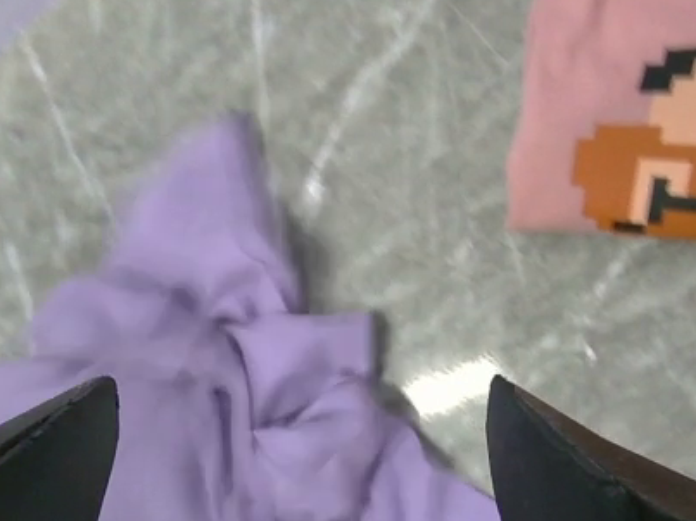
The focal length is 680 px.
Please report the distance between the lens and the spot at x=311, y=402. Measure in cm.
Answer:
~37.3 centimeters
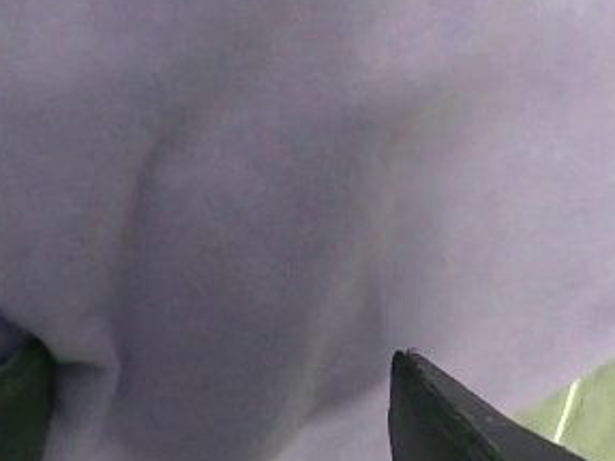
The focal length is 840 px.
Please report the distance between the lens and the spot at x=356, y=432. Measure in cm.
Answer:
~19.0 centimeters
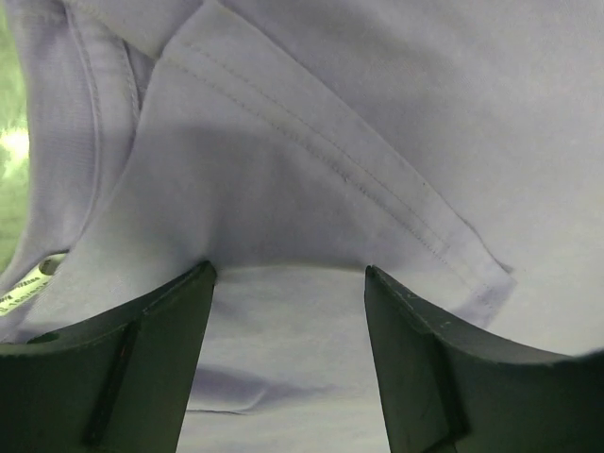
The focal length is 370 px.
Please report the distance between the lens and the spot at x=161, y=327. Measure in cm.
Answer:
~9.8 centimeters
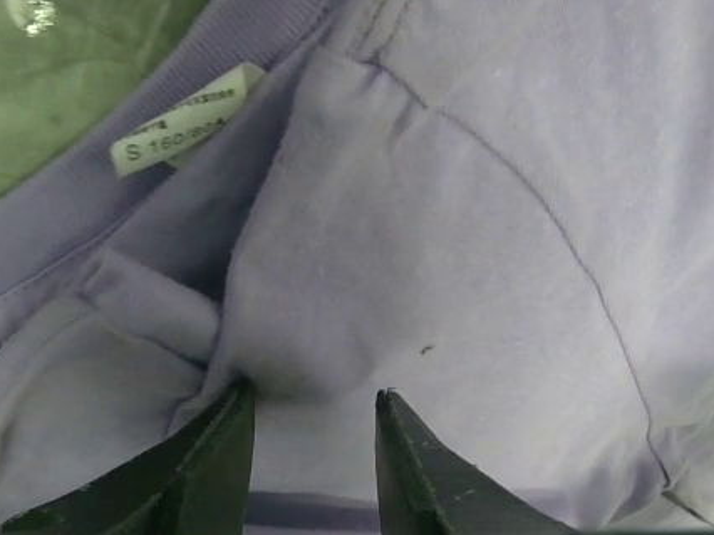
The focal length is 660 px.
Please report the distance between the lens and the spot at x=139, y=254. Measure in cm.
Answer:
~13.1 centimeters
